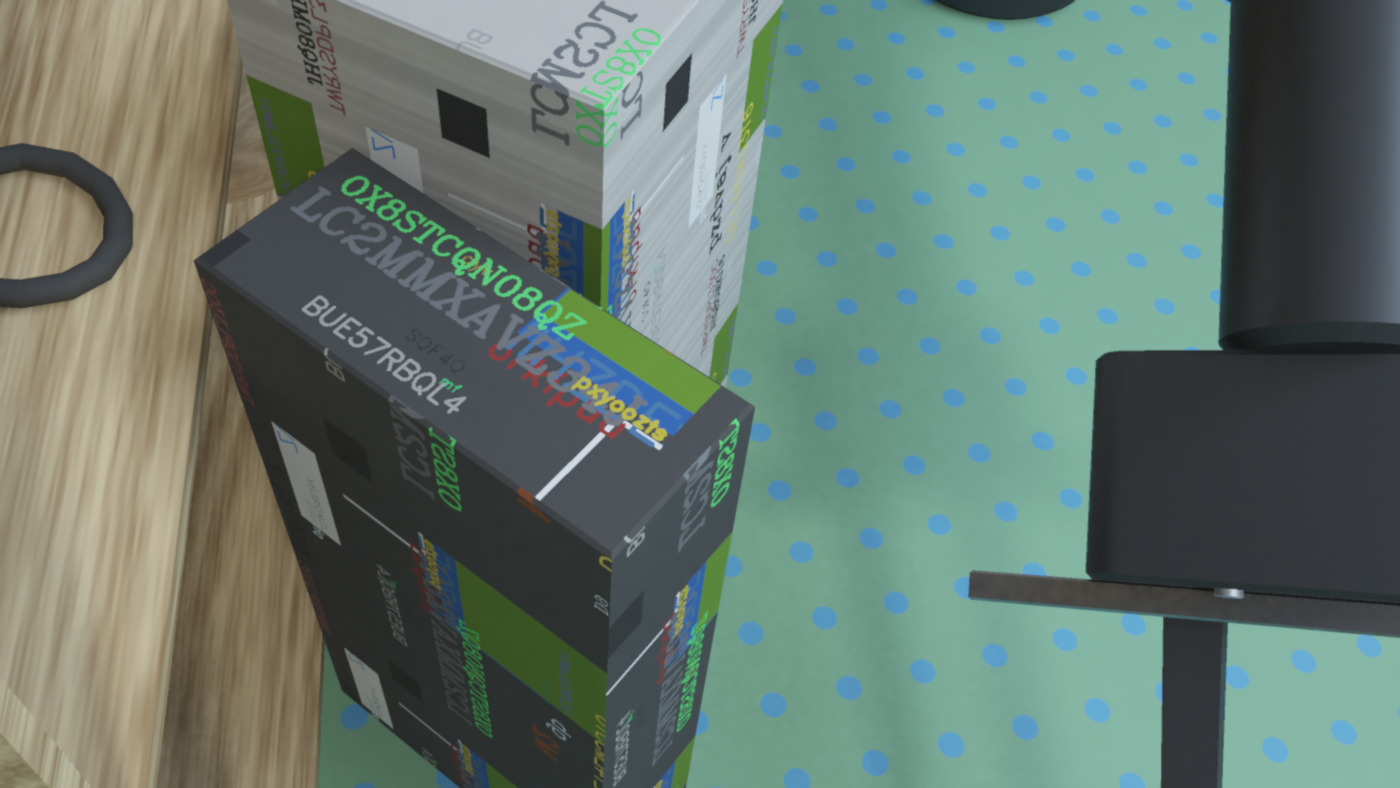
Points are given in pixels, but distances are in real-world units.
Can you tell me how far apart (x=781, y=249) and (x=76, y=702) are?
12.73 inches

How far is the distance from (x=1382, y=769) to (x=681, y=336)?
0.812 feet

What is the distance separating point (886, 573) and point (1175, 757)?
16.6 centimetres

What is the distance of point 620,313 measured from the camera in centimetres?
26.1

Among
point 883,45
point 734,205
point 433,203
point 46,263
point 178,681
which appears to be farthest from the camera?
point 883,45

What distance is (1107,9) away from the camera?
59.0 cm

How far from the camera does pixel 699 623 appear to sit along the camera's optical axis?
27.0 centimetres

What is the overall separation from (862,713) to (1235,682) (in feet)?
0.376

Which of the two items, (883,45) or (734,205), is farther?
(883,45)

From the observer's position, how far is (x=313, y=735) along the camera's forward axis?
1.183ft

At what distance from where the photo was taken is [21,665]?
214 millimetres

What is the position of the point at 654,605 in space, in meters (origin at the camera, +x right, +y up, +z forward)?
(-0.008, -0.037, 0.234)

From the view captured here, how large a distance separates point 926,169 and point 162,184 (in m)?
0.318

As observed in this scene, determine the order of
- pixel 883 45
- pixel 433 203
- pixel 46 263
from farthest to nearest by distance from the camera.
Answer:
pixel 883 45 → pixel 46 263 → pixel 433 203

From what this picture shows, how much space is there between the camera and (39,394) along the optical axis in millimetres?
245

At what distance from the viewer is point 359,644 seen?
0.328 m

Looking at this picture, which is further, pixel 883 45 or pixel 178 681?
pixel 883 45

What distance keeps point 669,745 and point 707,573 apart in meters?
0.076

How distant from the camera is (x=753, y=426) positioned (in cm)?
44.0

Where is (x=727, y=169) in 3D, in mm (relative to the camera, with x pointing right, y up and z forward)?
(6, 49, 287)

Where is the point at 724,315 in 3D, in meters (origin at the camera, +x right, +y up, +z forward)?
(0.006, 0.020, 0.341)

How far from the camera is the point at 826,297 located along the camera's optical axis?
476 millimetres

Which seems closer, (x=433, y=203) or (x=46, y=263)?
(x=433, y=203)
